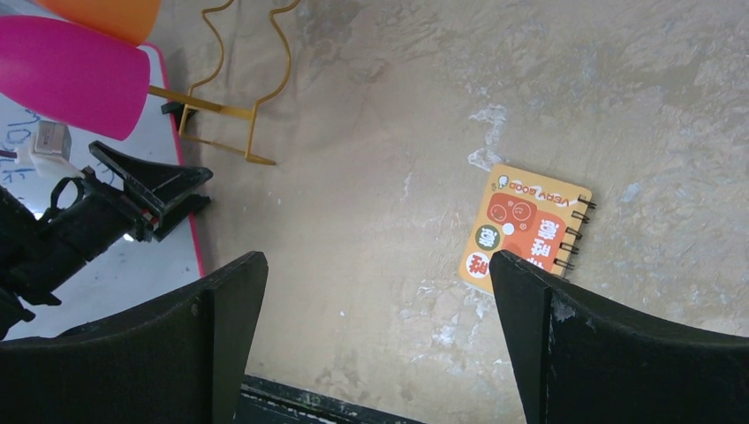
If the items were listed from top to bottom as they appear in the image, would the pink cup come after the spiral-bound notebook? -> no
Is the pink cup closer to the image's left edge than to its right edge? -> yes
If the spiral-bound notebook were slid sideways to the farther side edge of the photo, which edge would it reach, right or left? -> left
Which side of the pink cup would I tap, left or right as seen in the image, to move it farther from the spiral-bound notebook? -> right
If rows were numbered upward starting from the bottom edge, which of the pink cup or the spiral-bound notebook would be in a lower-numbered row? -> the spiral-bound notebook
